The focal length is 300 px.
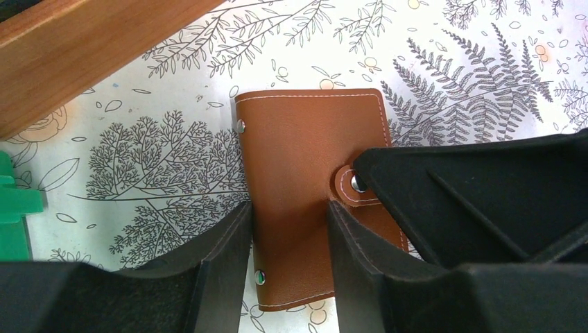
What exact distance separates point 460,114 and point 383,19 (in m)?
0.079

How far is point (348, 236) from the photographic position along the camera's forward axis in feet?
0.317

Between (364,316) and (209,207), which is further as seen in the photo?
(209,207)

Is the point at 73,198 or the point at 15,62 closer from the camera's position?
the point at 15,62

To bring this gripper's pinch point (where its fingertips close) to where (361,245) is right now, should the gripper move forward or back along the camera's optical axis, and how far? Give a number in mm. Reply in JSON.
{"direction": "back", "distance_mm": 60}

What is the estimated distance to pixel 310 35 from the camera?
0.175 m

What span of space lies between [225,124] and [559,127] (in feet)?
0.764

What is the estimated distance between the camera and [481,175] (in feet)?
0.364

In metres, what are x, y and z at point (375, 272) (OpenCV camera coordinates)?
(0.018, 0.023, 0.066)

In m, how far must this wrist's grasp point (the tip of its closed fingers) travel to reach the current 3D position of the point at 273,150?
0.030

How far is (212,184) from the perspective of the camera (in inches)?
5.99

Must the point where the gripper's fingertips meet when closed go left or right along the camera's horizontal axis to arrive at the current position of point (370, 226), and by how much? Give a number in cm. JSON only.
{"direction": "right", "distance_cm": 4.1}

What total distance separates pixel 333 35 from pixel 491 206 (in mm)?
128

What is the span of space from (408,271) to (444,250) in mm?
53

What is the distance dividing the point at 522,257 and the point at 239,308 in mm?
95

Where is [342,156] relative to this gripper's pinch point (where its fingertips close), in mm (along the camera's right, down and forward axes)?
(27, -26, 4)

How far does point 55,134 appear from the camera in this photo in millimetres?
138

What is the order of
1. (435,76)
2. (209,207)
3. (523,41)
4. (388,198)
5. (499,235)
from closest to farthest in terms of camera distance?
(499,235) → (388,198) → (209,207) → (435,76) → (523,41)

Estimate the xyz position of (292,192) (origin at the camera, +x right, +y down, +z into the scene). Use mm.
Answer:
(-1, 11, 145)

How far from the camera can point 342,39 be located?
0.180m

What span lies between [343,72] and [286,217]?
9.4 cm

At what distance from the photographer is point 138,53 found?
0.487ft

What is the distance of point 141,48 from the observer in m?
0.147

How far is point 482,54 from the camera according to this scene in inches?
8.02

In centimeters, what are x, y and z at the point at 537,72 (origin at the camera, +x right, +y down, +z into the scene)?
(17.5, -7.0, 21.3)

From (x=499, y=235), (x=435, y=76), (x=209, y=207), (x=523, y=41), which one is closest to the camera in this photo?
(x=499, y=235)
